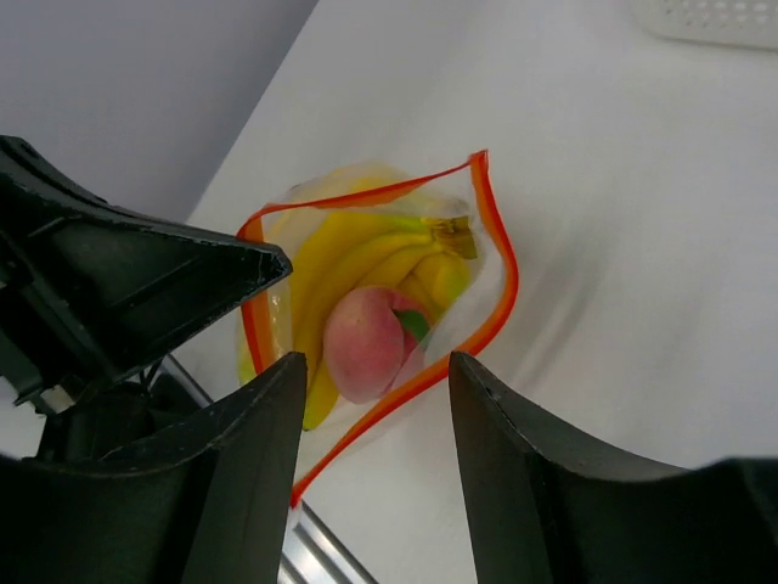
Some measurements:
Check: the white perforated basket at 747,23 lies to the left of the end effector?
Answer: nope
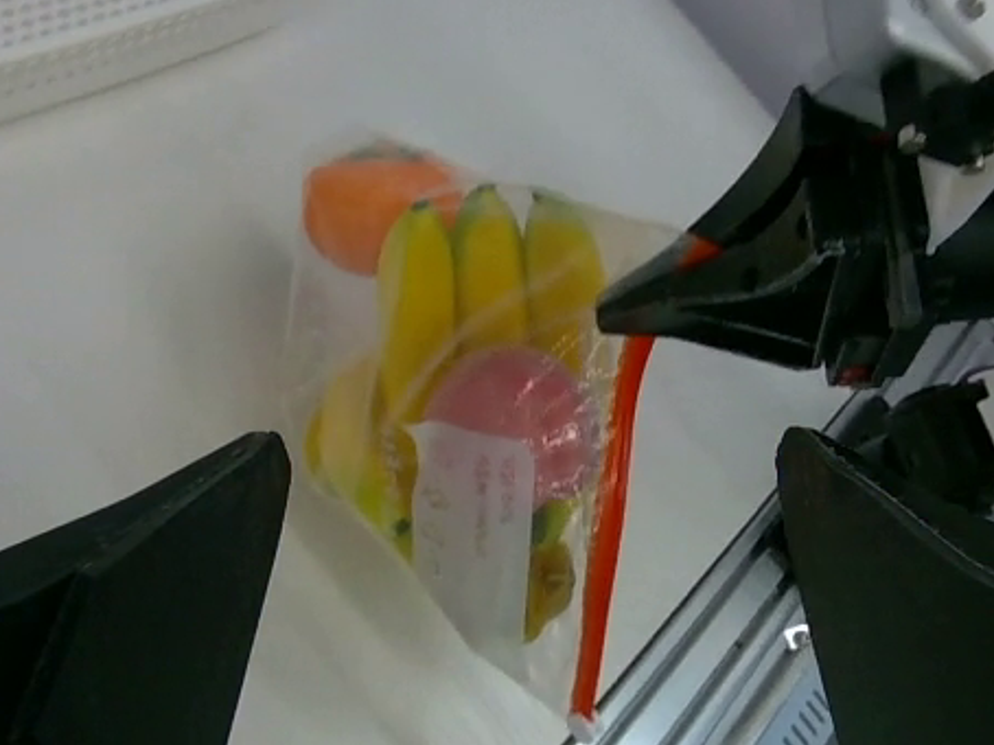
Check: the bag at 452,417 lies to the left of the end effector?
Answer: yep
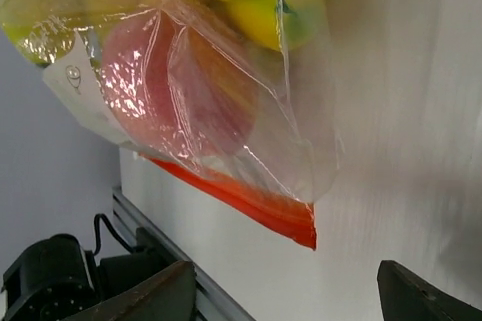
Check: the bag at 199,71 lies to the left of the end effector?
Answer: yep
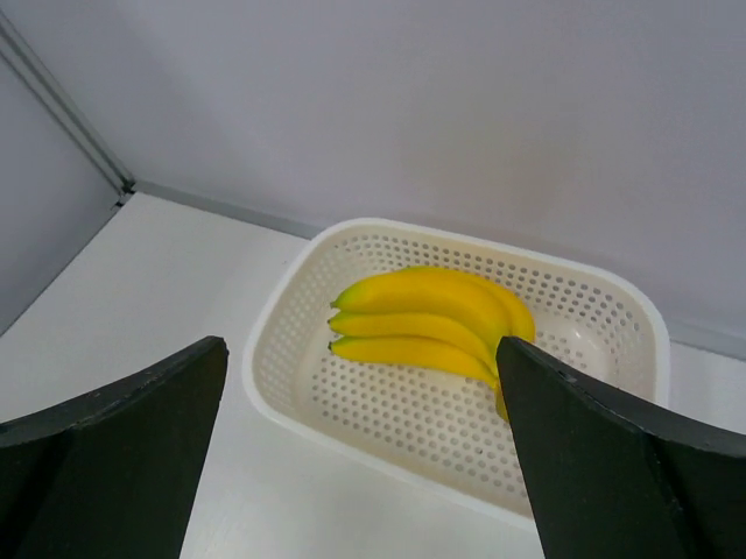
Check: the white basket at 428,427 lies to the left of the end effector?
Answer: nope
